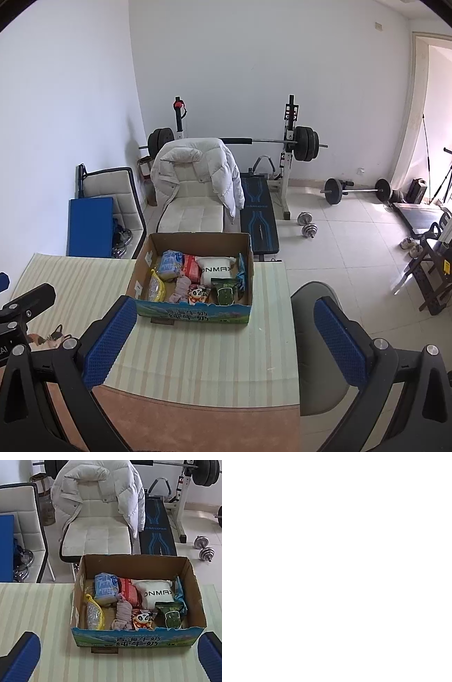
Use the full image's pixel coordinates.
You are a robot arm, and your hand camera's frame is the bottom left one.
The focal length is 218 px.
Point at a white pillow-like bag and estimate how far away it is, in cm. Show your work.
Pixel: (153, 594)
Opposite edges: (140, 595), (174, 593)
Apparent size = √((174 − 140)² + (595 − 593)²) = 34 px
Real size ≈ 10.1 cm
Depth = focal length × real size / apparent size = 218 × 10.1 / 34 = 64.8 cm
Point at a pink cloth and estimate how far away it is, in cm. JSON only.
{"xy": [122, 615], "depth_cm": 60.0}
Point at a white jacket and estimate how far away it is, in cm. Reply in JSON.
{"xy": [126, 486], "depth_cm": 131.9}
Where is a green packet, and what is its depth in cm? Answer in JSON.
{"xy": [172, 615], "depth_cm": 58.0}
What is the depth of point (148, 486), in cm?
213.2
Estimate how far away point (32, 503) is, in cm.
107.8
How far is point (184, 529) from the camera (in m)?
2.13
